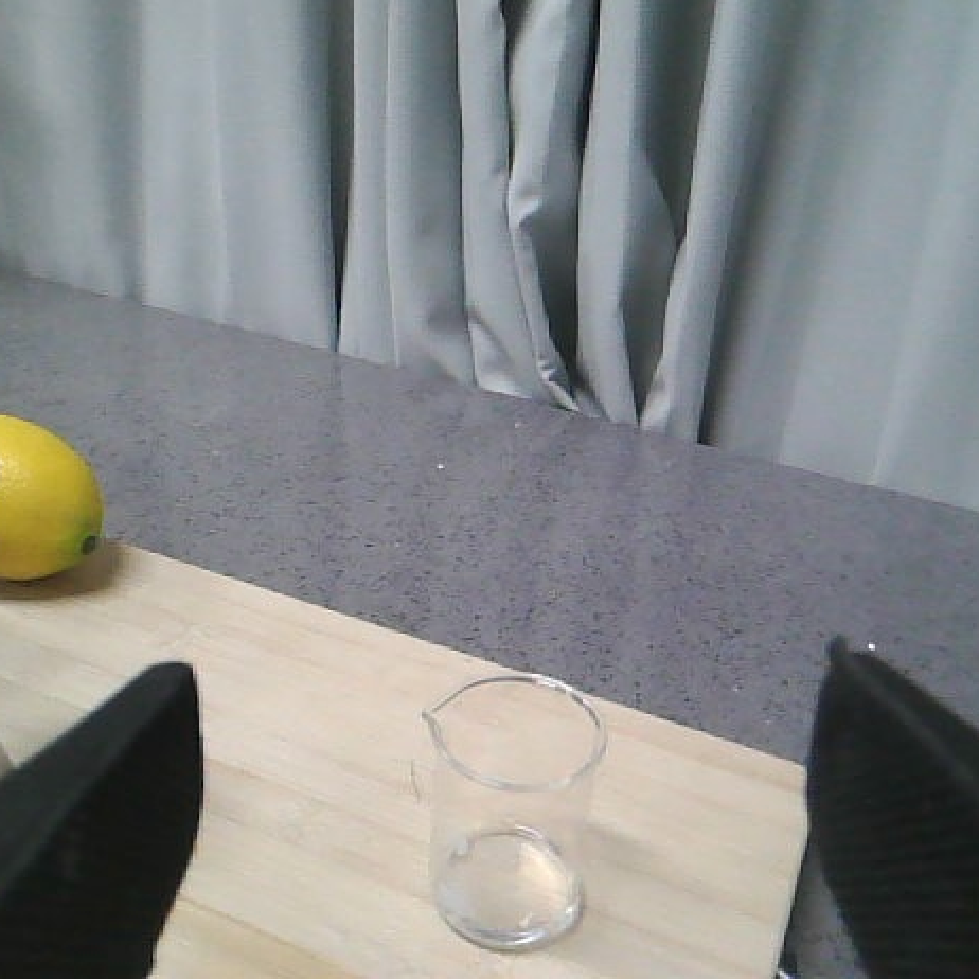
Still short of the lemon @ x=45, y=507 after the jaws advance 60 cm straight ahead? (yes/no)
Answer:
no
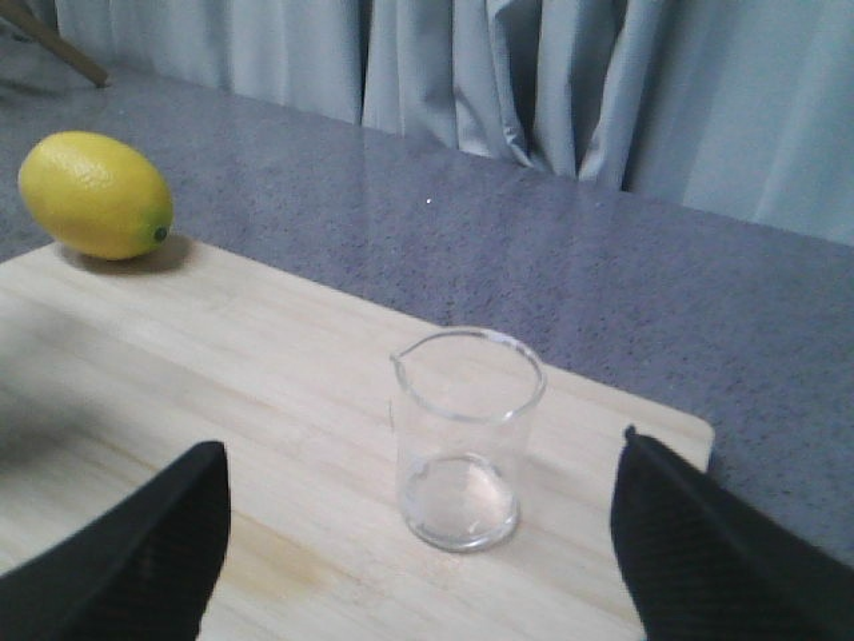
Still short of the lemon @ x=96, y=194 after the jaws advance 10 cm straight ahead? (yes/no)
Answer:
yes
